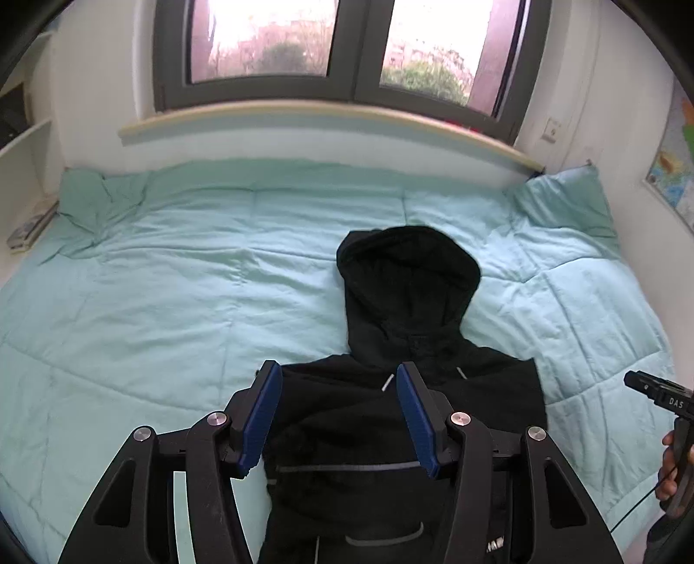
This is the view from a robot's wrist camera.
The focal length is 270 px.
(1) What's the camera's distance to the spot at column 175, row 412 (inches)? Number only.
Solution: 11.5
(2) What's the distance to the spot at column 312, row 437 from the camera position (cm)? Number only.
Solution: 27.7
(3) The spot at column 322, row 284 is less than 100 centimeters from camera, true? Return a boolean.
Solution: true
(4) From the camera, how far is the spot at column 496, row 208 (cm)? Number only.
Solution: 65.8
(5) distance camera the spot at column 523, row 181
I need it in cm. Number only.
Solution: 69.9
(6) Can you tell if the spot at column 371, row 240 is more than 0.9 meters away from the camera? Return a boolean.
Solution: false
